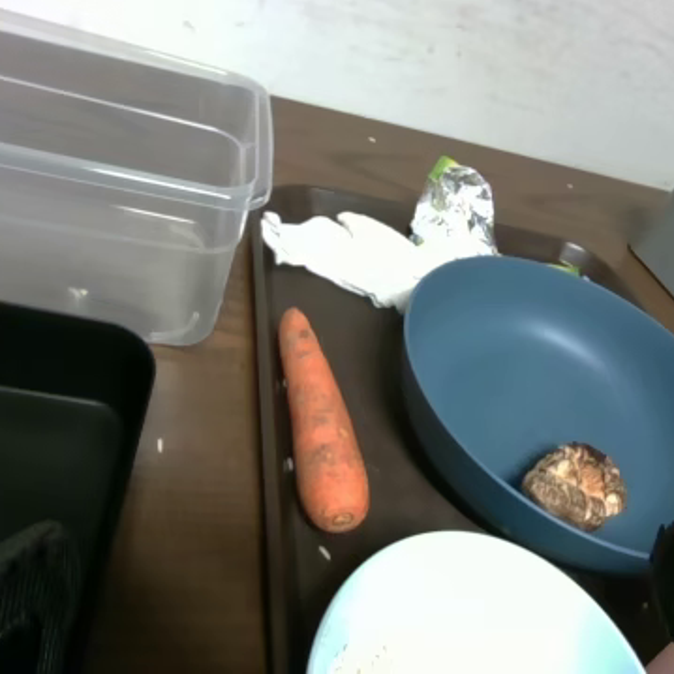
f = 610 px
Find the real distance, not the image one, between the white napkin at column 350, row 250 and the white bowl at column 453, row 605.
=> 230 mm
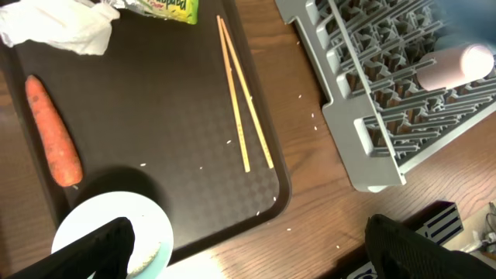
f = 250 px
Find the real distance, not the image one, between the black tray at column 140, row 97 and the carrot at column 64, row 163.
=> 118 mm
